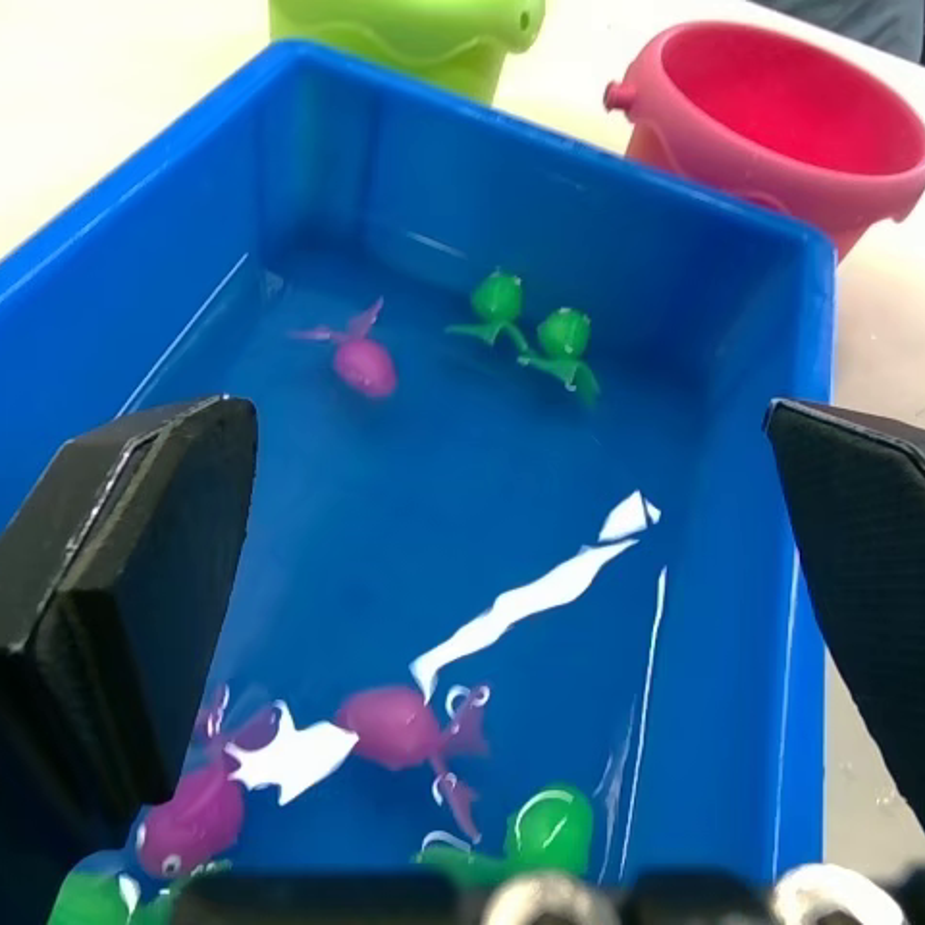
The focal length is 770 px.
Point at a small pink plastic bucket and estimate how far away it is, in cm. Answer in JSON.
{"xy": [748, 110], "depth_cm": 32.2}
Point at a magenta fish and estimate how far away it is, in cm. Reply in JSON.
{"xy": [363, 365], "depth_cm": 24.8}
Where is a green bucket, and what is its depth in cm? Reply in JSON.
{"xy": [449, 43], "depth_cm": 27.0}
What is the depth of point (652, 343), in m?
0.264
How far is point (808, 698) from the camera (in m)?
0.138
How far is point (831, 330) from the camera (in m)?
0.215
